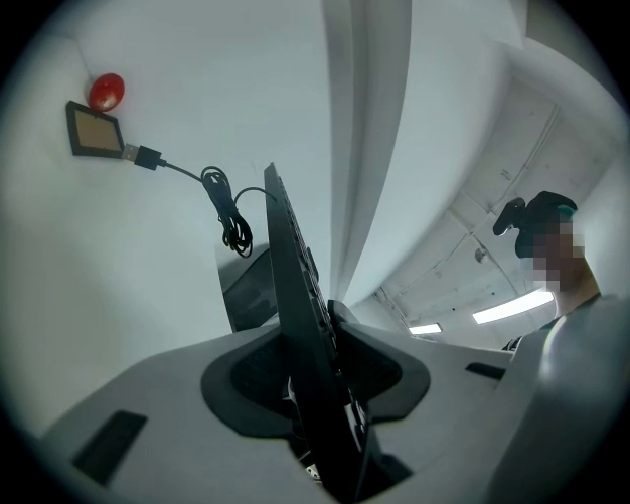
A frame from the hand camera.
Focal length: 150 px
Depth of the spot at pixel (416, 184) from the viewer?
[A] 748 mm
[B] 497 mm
[B] 497 mm
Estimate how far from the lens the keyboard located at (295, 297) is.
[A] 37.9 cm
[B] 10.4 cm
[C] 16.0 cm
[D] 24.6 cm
[B] 10.4 cm
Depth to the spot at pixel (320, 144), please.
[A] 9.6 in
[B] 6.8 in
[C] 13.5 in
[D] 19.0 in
[C] 13.5 in
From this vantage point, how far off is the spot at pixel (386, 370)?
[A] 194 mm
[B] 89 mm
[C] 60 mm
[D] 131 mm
[C] 60 mm
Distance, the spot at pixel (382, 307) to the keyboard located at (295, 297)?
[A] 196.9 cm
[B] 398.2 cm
[A] 196.9 cm
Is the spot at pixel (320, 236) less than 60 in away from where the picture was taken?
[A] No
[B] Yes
[B] Yes
